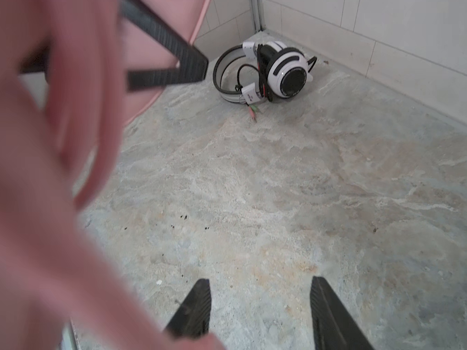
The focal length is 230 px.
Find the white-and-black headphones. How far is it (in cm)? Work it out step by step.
Position in the image: (283, 70)
Edges: (264, 43), (265, 98)
Size in the image = √((265 - 264)² + (98 - 43)²) = 55 px
Physical size ≈ 11.9 cm
Distance = focal length · physical size / size in the image = 230 · 11.9 / 55 = 49.8 cm
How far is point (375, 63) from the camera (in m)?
0.555
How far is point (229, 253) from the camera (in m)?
0.377
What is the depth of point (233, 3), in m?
0.709
